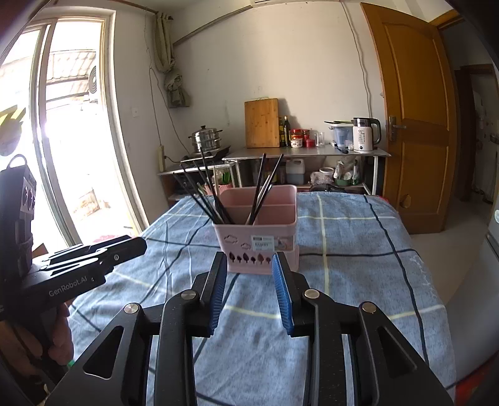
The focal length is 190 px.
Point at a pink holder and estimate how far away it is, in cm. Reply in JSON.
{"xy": [248, 247], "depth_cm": 34.1}
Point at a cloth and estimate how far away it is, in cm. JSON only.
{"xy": [354, 261], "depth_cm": 33.0}
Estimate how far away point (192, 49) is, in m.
1.40
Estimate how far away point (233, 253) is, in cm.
35.9
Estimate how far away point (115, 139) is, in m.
1.19
